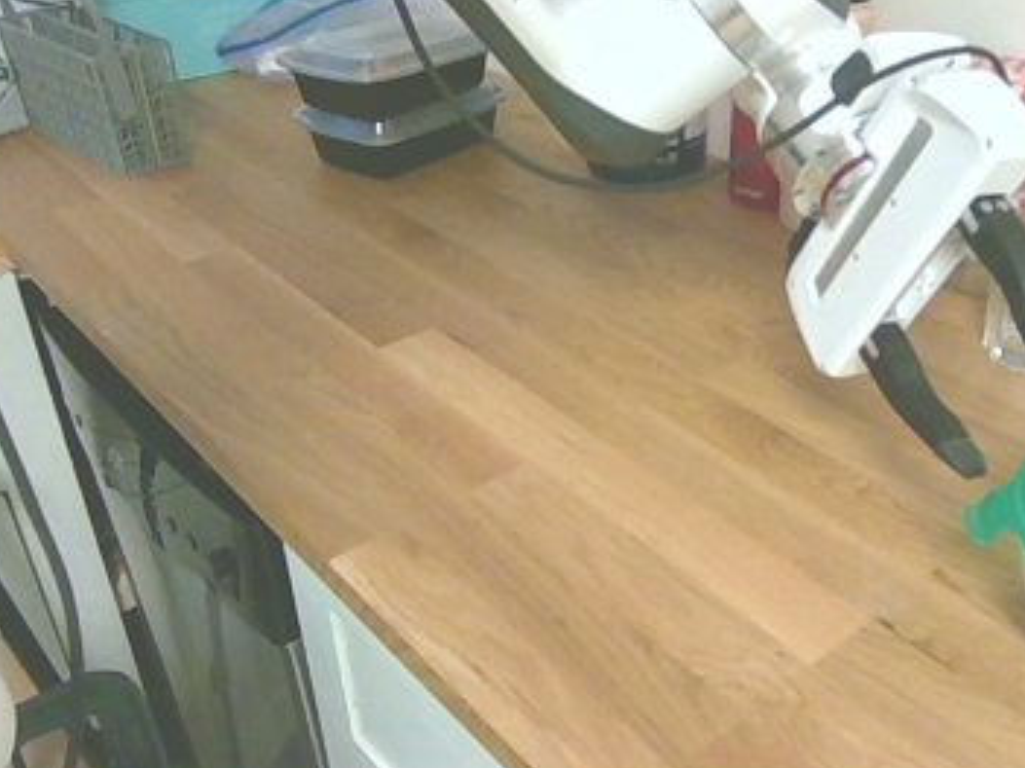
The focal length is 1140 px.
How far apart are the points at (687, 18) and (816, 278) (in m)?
0.18
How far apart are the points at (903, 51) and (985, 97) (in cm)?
5.1
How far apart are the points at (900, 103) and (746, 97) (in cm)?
12.1
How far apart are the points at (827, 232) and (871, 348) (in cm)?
7.2
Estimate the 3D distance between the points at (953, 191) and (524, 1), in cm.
23.0
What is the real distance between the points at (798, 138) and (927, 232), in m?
0.10
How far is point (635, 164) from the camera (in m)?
0.65
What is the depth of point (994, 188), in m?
0.57
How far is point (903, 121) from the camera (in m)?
0.59
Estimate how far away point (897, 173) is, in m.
0.61
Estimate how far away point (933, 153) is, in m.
0.58
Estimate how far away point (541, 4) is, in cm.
56.7
